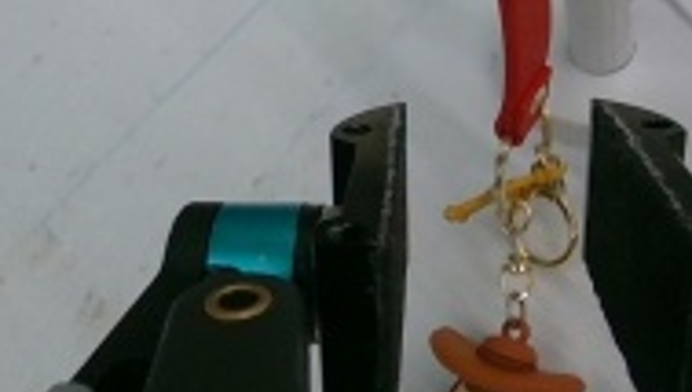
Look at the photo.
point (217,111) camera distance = 284 millimetres.
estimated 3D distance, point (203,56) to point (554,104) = 133 millimetres.
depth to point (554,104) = 235 millimetres.
